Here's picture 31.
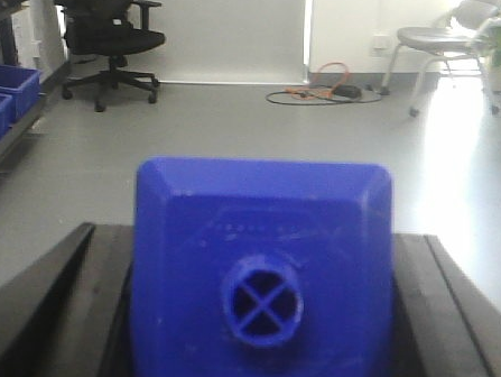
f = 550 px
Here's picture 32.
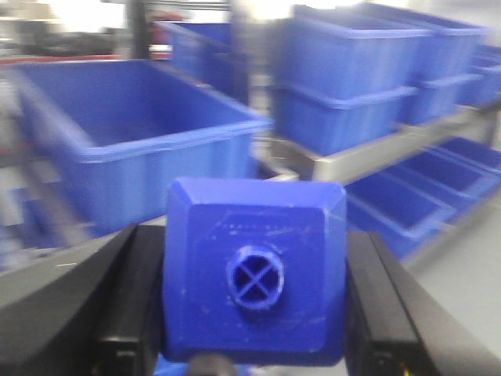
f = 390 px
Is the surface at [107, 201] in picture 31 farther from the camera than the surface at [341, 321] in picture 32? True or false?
True
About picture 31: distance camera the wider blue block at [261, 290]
0.09 meters
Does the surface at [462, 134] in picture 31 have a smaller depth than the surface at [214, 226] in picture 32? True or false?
False
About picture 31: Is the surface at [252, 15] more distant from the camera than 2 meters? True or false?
True
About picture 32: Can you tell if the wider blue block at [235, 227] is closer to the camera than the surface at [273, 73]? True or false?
True
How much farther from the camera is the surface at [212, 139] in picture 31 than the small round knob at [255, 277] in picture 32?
2.76 meters
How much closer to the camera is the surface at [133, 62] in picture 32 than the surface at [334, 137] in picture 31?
1.83 meters
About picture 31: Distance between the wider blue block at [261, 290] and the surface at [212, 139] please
2.78 meters
